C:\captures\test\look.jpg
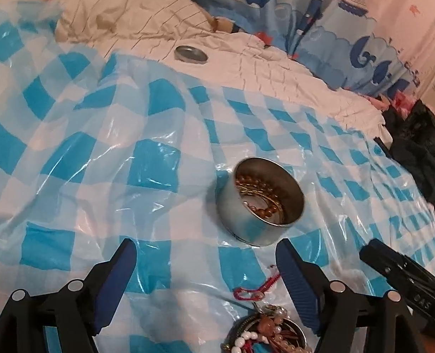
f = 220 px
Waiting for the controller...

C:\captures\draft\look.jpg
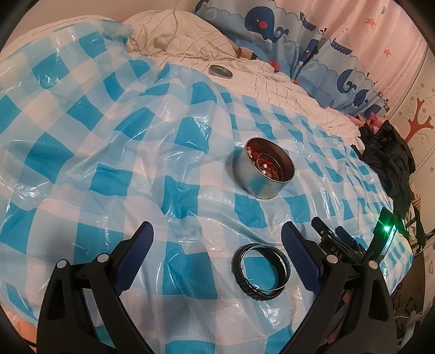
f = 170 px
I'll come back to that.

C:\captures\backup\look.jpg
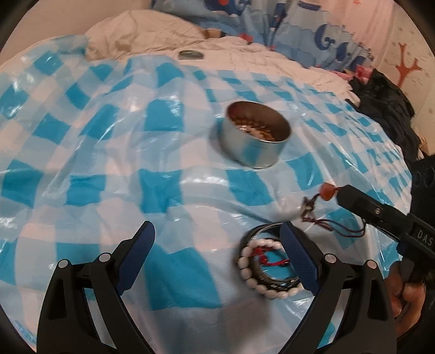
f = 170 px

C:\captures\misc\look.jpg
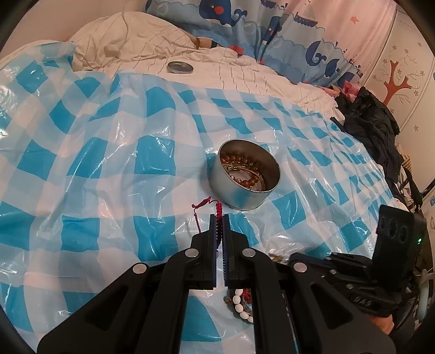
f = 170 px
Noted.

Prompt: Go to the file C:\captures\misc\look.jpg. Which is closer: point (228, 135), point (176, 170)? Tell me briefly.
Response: Point (176, 170), it seems.

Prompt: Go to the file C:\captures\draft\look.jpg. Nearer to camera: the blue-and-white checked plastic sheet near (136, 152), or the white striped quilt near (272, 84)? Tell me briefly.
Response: The blue-and-white checked plastic sheet, I think.

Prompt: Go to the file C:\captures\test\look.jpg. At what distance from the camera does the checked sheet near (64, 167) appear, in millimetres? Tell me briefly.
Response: Roughly 182 mm.

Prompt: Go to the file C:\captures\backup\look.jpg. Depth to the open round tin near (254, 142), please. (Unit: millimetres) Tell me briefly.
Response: Approximately 190 mm.

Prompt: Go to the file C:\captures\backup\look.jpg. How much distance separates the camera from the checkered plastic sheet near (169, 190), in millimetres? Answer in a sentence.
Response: It's 174 mm away.

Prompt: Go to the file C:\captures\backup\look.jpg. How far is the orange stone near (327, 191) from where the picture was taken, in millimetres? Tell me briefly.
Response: Maybe 124 mm.

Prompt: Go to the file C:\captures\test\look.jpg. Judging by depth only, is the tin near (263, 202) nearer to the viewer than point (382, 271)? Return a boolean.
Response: False

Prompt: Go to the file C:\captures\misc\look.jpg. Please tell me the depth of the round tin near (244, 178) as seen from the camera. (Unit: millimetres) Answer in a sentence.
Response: Its depth is about 268 mm.

